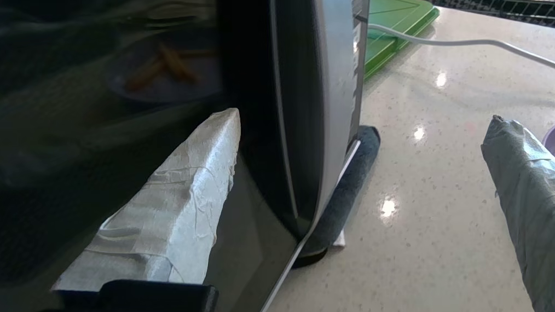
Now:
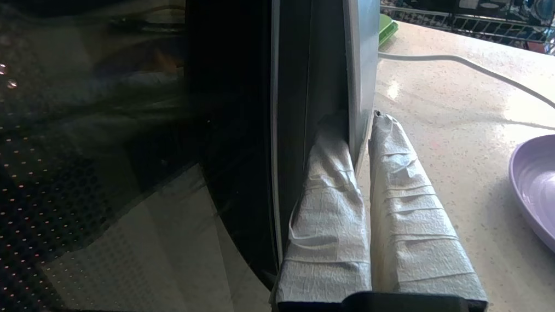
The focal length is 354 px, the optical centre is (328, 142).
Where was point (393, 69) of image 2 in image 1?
[433, 55]
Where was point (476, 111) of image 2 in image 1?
[514, 94]
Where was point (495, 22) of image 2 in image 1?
[548, 4]
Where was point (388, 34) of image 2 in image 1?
[429, 20]
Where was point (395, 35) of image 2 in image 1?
[437, 21]
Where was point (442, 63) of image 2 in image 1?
[482, 47]
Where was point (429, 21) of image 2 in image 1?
[477, 5]
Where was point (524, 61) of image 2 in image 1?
out of view
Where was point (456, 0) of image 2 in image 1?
out of view
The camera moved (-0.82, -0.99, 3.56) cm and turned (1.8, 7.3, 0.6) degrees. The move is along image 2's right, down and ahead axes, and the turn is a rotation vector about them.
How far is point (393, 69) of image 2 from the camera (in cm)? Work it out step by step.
In image 1: (433, 55)
Lens distortion: small
Without the rotation = (433, 55) rotated by (-1.8, -7.3, -0.6) degrees = (384, 68)
Disparity in x = 384 - 393 = -9 px, too small to triangulate
Estimated depth ≈ 53.0 cm
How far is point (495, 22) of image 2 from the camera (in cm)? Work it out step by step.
In image 1: (548, 4)
Lens distortion: small
Without the rotation = (548, 4) rotated by (-1.8, -7.3, -0.6) degrees = (487, 23)
Disparity in x = 487 - 495 = -8 px, too small to triangulate
Estimated depth ≈ 105.6 cm
